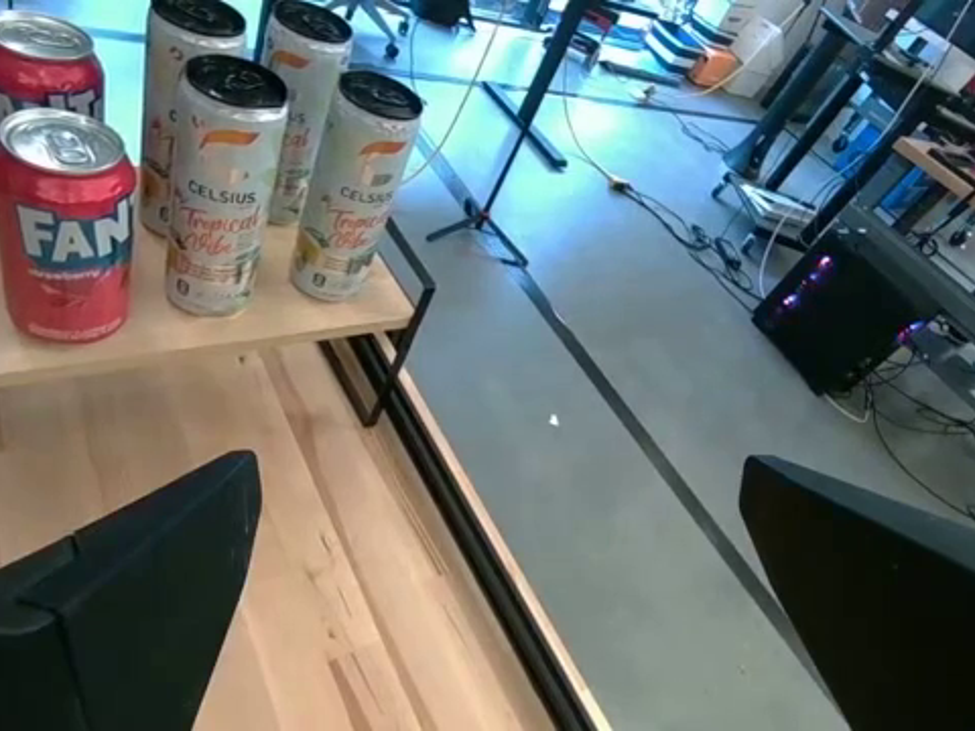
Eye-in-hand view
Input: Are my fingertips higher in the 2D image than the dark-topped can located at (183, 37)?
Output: no
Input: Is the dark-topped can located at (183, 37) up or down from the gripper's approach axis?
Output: up
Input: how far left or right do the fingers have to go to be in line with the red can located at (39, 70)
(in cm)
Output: left by 24.1 centimetres
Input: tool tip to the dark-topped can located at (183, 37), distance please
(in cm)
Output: 37.0 centimetres
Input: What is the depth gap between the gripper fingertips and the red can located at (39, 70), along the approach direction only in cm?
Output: 29.8 centimetres
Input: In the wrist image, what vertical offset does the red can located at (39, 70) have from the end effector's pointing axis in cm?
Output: up by 8.3 centimetres
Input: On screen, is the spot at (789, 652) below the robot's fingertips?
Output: yes
